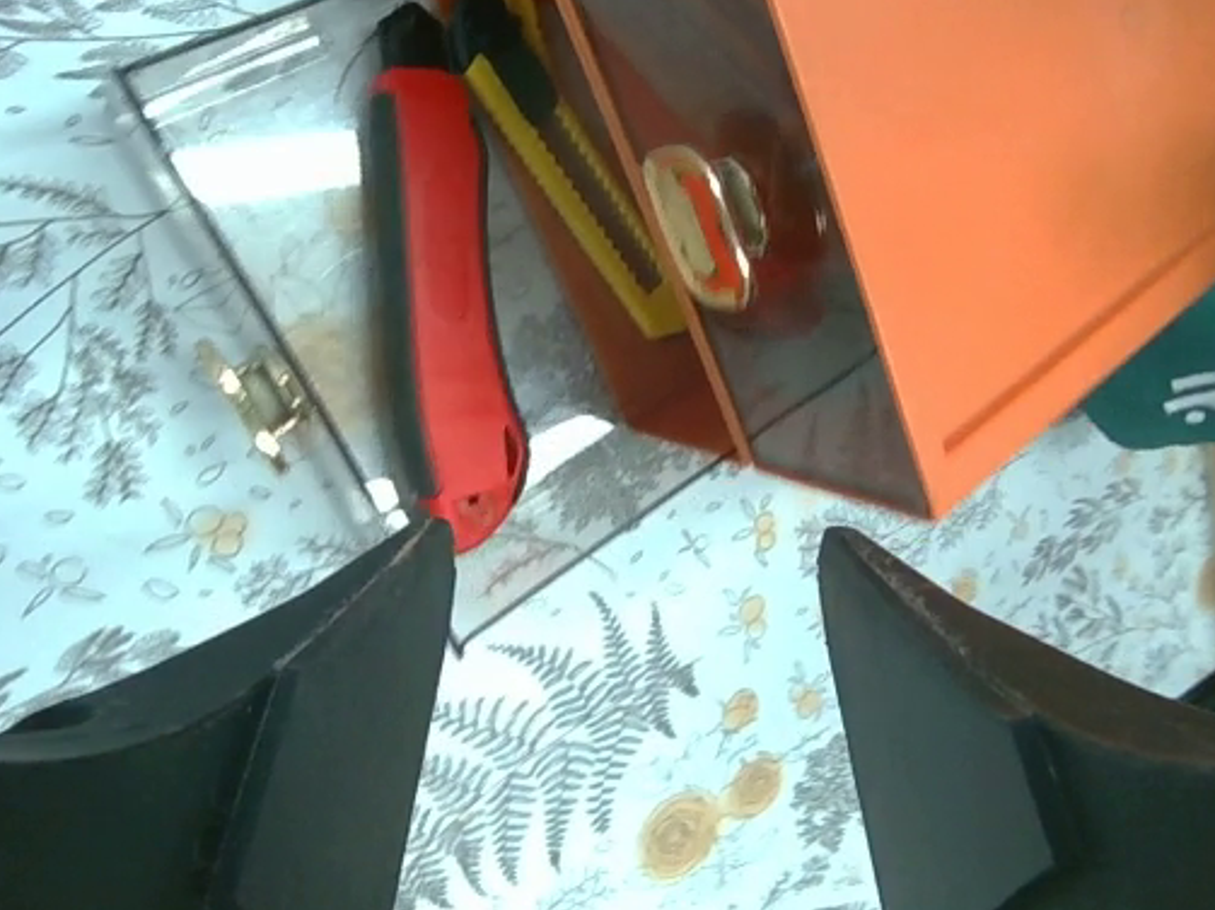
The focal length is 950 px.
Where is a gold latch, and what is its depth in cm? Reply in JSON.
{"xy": [262, 387], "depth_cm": 25.8}
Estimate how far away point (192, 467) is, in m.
0.272
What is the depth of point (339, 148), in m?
0.280
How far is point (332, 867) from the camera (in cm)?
9.6
